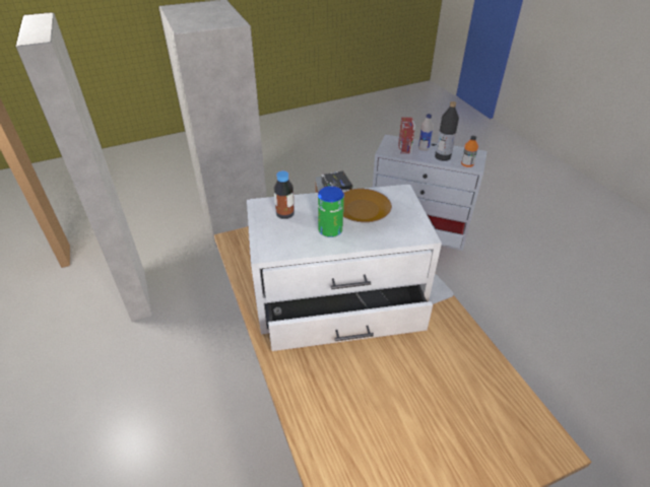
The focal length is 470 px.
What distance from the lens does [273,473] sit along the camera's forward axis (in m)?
1.817

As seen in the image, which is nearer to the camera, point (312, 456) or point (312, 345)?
point (312, 456)

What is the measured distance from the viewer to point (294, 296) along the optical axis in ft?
4.065

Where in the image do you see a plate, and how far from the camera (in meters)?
(366, 205), 1.330 meters

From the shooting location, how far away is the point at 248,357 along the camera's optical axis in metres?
2.216

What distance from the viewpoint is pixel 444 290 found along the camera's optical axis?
1.464 m

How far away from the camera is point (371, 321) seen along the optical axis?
4.117 feet

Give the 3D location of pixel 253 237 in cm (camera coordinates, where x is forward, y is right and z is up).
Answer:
(122.8, -18.7, 1.5)

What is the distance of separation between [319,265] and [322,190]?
0.189m

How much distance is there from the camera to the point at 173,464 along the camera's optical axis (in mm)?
1842

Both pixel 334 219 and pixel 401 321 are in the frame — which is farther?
pixel 401 321

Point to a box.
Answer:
(337,181)

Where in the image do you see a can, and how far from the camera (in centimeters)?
(330,211), 116.9 centimeters

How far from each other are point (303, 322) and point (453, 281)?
1.580 meters

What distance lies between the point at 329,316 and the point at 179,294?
1.517m

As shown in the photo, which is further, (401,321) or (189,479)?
(189,479)

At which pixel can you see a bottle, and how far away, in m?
[283,196], 1.237 m

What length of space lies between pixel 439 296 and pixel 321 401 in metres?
0.503

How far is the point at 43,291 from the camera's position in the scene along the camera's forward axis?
2529 mm

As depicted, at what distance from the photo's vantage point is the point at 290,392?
3.935 feet

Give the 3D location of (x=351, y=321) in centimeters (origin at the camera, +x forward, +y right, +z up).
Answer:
(124.1, 7.1, -20.5)
